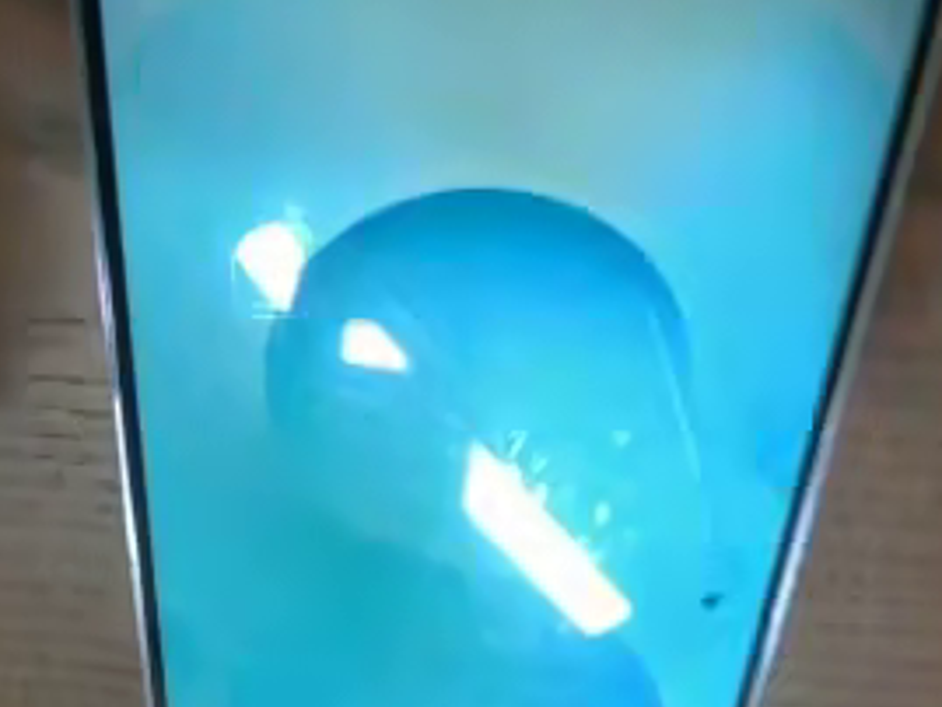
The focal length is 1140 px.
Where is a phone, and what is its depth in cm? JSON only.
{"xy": [509, 92], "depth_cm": 9.4}
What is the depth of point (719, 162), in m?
0.096
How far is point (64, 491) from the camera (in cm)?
12.6
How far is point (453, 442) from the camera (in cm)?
11.1
